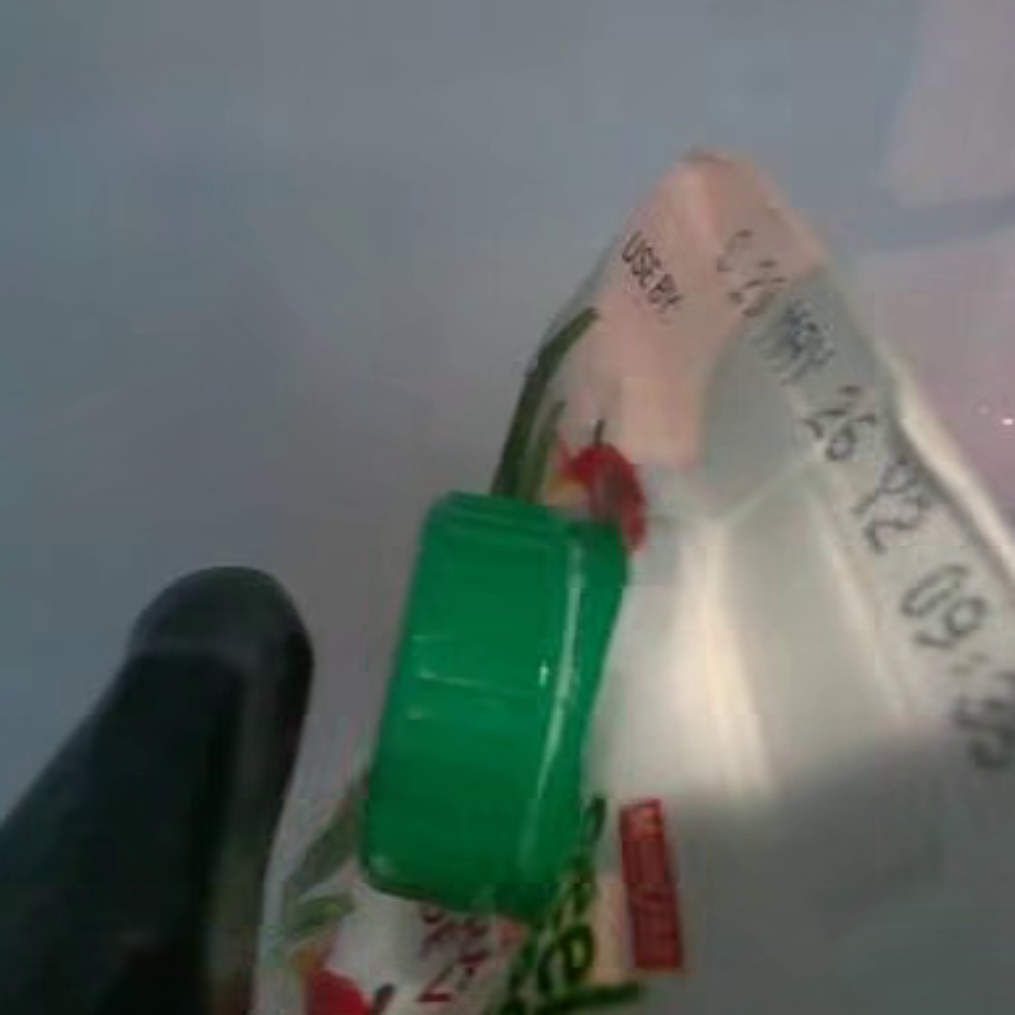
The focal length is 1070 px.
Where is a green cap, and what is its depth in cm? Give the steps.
Position in the image: (470, 808)
Edges: (455, 907), (536, 506)
Apparent span = √((536 - 455)² + (907 - 506)²) = 409 px
Actual span ≈ 2.9 cm
Distance from the camera = focal length · actual span / apparent span = 1070 · 2.9 / 409 = 7.6 cm
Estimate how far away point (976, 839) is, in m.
0.070
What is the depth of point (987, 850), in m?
0.070
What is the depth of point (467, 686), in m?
0.073
